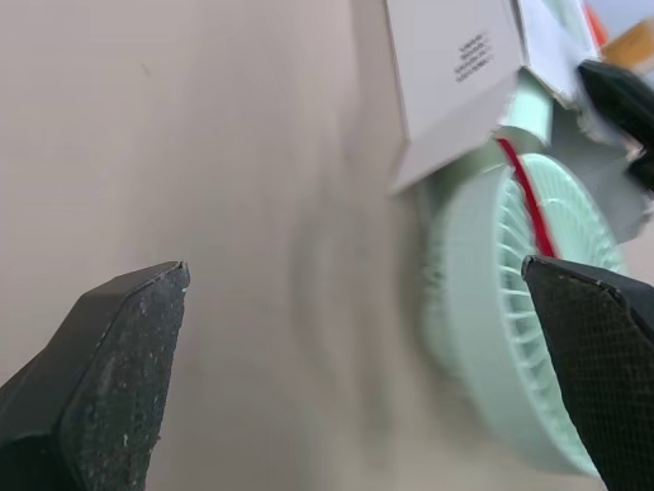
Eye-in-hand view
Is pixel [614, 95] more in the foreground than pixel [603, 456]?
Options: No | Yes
No
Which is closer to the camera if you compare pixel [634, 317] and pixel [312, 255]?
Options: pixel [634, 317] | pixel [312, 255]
pixel [634, 317]
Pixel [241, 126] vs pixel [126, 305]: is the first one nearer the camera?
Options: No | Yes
No
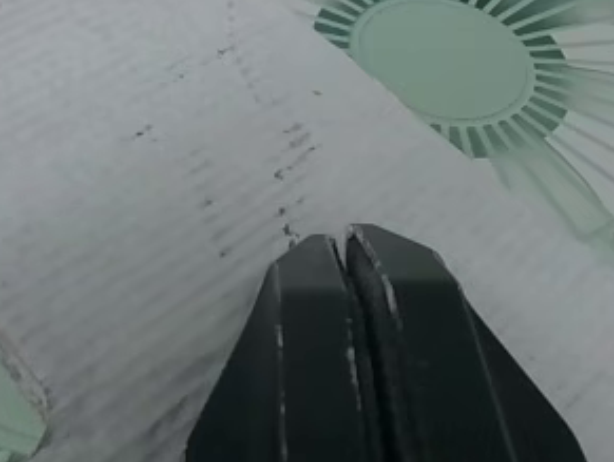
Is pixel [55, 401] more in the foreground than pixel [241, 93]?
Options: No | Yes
Yes
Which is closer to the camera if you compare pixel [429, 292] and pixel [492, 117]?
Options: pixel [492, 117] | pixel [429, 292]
pixel [429, 292]
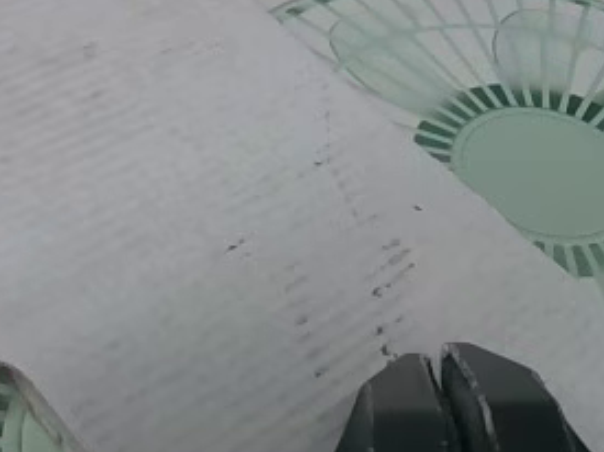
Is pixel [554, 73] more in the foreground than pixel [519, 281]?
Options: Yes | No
No
